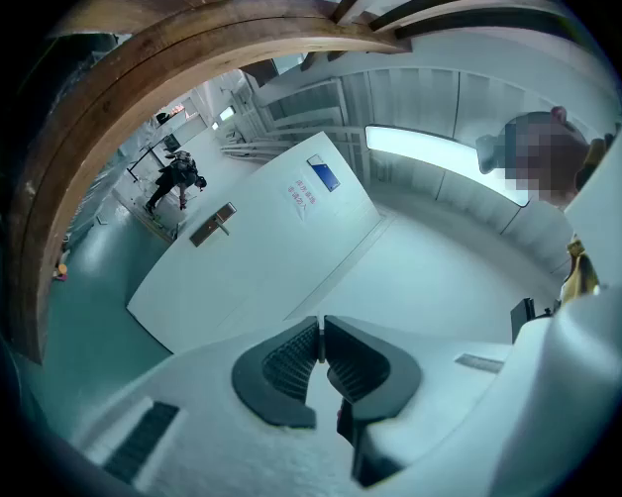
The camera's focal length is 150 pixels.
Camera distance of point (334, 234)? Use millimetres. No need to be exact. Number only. 1104
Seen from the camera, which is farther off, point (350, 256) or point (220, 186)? point (220, 186)
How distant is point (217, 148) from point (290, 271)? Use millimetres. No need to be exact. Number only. 6390
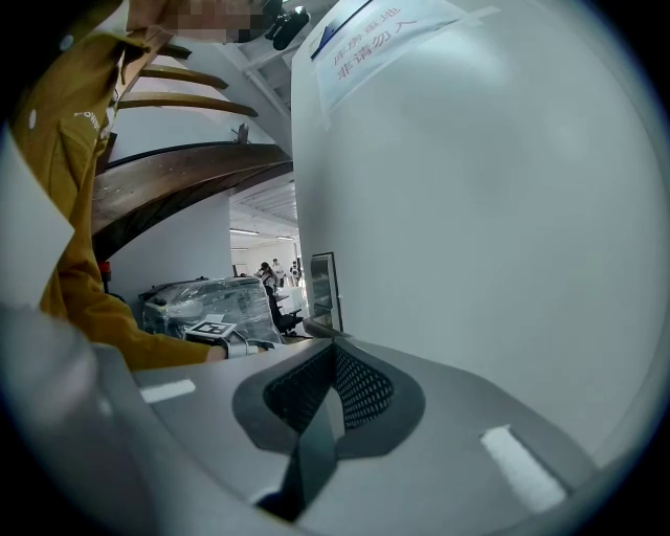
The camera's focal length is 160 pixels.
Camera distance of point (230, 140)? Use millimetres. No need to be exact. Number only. 2139
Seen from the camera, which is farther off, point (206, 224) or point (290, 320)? point (290, 320)
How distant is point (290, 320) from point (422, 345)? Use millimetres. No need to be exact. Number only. 2635
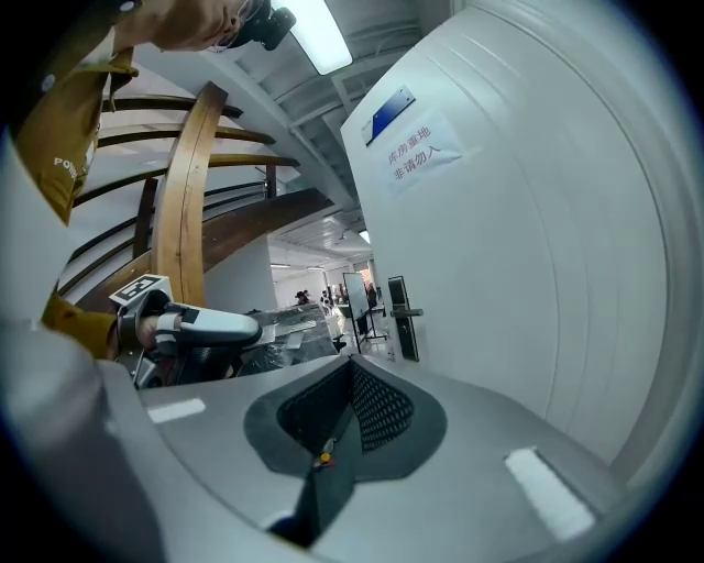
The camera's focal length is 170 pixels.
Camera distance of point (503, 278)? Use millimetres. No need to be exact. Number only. 333
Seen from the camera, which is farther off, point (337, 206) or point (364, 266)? point (364, 266)
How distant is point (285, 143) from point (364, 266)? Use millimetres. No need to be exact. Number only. 4458
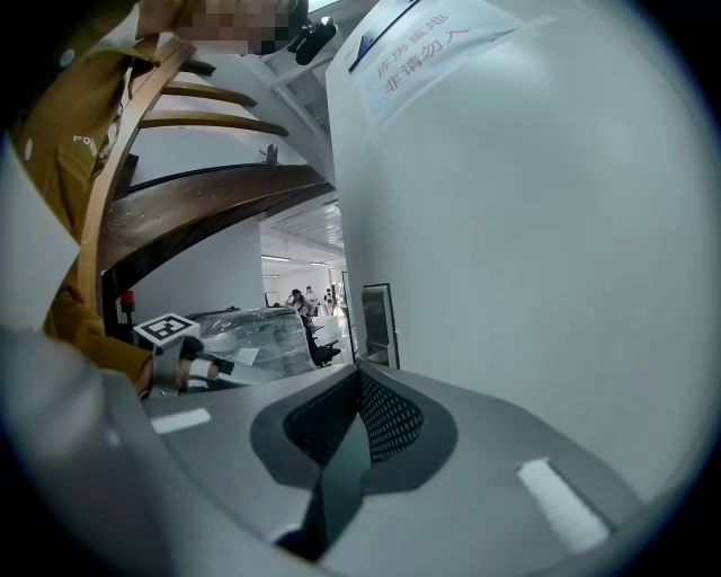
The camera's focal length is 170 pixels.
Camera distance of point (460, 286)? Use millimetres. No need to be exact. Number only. 182
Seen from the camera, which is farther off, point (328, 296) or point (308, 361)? point (328, 296)
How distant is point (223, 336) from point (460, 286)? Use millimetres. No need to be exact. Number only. 887
